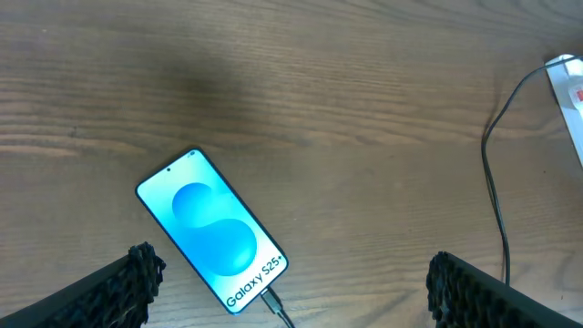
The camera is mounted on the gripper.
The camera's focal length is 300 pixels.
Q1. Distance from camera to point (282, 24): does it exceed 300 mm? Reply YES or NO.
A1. YES

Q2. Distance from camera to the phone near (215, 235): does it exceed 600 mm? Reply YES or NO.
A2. NO

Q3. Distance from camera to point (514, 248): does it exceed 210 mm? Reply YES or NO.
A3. YES

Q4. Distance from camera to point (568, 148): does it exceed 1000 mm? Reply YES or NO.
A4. NO

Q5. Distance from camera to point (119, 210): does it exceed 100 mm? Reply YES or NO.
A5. YES

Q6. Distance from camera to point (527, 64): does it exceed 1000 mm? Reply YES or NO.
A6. NO

